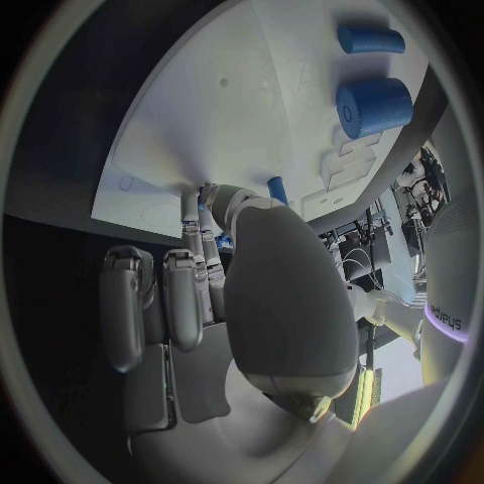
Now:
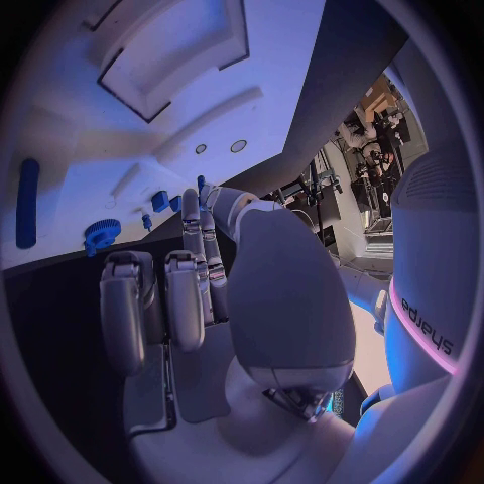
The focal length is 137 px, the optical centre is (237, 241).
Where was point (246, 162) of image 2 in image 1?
[333, 208]
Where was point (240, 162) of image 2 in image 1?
[330, 208]
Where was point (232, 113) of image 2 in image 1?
[344, 185]
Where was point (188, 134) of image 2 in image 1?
[323, 192]
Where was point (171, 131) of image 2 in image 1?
[317, 189]
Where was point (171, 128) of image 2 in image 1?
[318, 188]
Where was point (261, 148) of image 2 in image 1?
[344, 200]
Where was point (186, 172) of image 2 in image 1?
[306, 210]
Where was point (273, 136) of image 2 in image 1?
[353, 194]
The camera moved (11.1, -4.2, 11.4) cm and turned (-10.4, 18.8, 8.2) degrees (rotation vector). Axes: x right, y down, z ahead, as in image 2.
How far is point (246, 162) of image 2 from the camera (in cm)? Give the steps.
In image 1: (333, 208)
Lens distortion: too large to triangulate
Depth by eye ~ 23.2 cm
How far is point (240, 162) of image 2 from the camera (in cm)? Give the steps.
In image 1: (330, 208)
Lens distortion: too large to triangulate
Depth by eye ~ 21.9 cm
